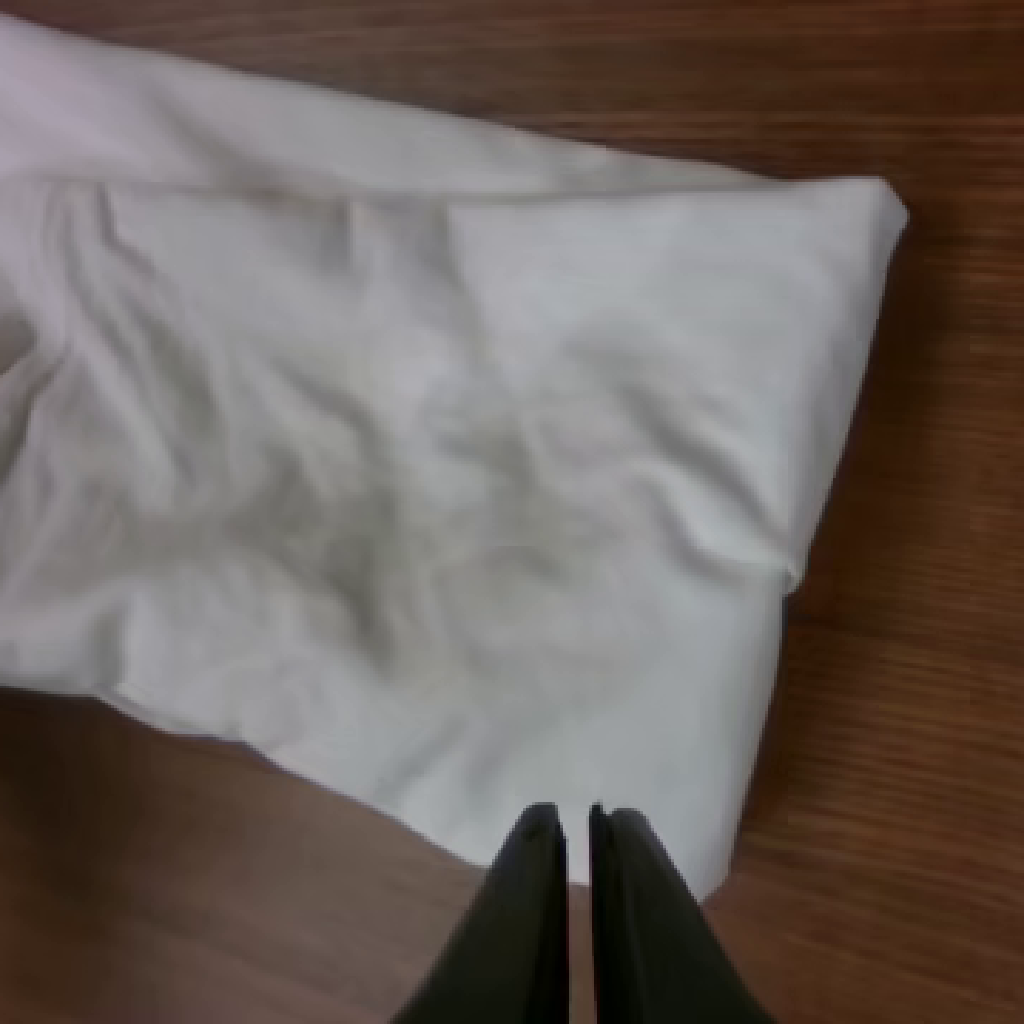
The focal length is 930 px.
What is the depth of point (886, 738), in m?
0.190
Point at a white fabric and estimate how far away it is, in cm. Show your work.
Location: (368, 439)
Edge pixels: (183, 728), (306, 86)
Apparent size = √((306 − 183)² + (728 − 86)²) = 654 px
True size ≈ 16.4 cm
Depth = focal length × true size ÷ apparent size = 930 × 16.4 ÷ 654 = 23.3 cm
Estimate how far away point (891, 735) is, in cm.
18.9
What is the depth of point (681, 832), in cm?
19.8
